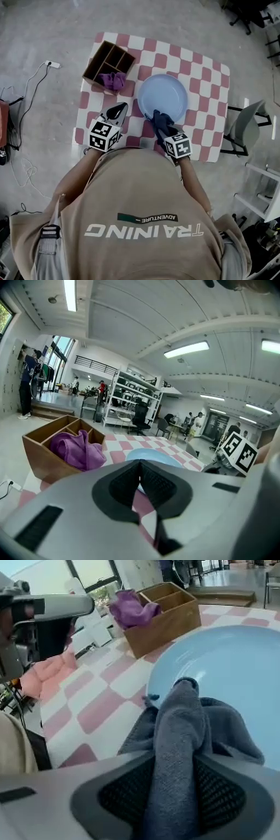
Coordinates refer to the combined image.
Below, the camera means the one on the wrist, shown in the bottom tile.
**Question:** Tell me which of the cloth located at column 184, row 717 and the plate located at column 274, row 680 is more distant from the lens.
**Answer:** the plate

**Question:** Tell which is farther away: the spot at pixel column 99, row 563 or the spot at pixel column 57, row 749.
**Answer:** the spot at pixel column 99, row 563

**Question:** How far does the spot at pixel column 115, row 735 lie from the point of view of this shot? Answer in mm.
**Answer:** approx. 212 mm

